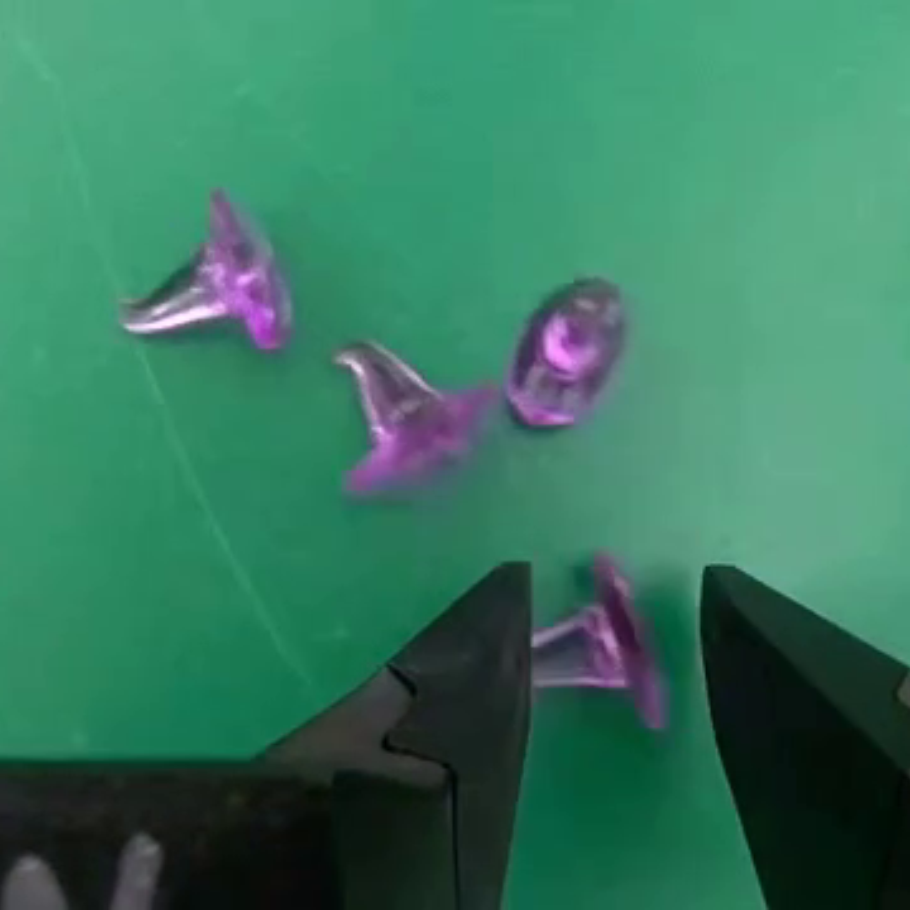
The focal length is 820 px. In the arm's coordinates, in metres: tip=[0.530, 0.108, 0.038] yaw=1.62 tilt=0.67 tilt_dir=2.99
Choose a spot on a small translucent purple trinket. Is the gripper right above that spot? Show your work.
Small translucent purple trinket: at (570, 350)
Going straight down, the gripper lands at: (602, 606)
Offset right in the picture: about -0.005 m
Offset up in the picture: about 0.037 m
Picture right, in the arm's axes = (cos(yaw), sin(yaw)) = (cos(1.62), sin(1.62)) = (-0.049, 0.999)
Picture up, in the arm's axes = (-sin(yaw), cos(yaw)) = (-0.999, -0.049)
Move = offset right * picture right + offset up * picture up = -0.005 * (-0.049, 0.999) + 0.037 * (-0.999, -0.049) = (-0.037, -0.007) m
New position = tip + move = (0.530, 0.108) + (-0.037, -0.007) = (0.493, 0.101) m
Length of the move = sqrt((-0.037)^2 + (-0.007)^2) = 0.038 m
Lined up (within 0.02 m)? 0.038 >= 0.02, so no
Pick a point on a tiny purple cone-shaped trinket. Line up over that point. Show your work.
Tiny purple cone-shaped trinket: at (226, 286)
Going straight down, the gripper lands at: (602, 606)
Offset right in the picture: about -0.056 m
Offset up in the picture: about 0.044 m
Picture right, in the arm's axes = (cos(yaw), sin(yaw)) = (cos(1.62), sin(1.62)) = (-0.049, 0.999)
Picture up, in the arm's axes = (-sin(yaw), cos(yaw)) = (-0.999, -0.049)
Move = offset right * picture right + offset up * picture up = -0.056 * (-0.049, 0.999) + 0.044 * (-0.999, -0.049) = (-0.041, -0.058) m
New position = tip + move = (0.530, 0.108) + (-0.041, -0.058) = (0.489, 0.050) m
Length of the move = sqrt((-0.041)^2 + (-0.058)^2) = 0.071 m
Lined up before moving (within 0.02 m)? 0.071 >= 0.02, so no
